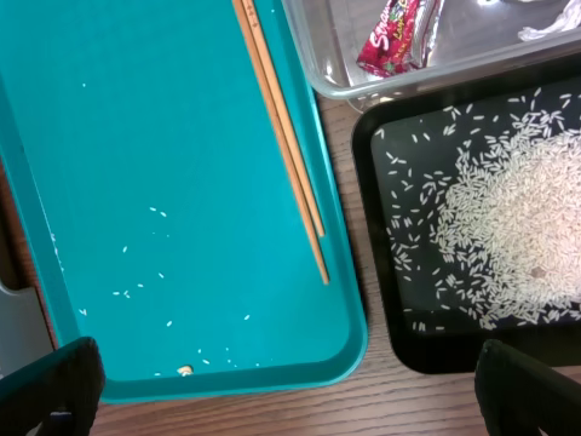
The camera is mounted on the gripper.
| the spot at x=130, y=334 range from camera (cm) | 37.7 |
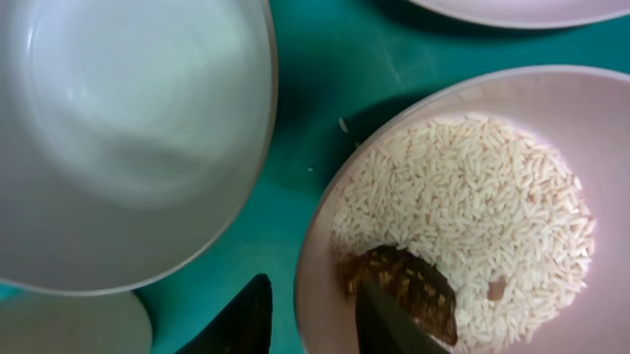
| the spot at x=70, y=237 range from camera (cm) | 10.6 |
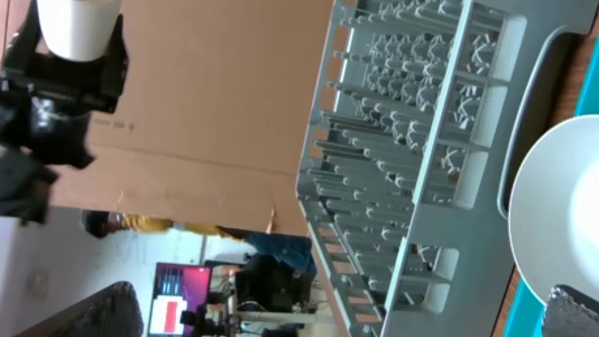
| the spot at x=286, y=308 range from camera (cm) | 317.6 |
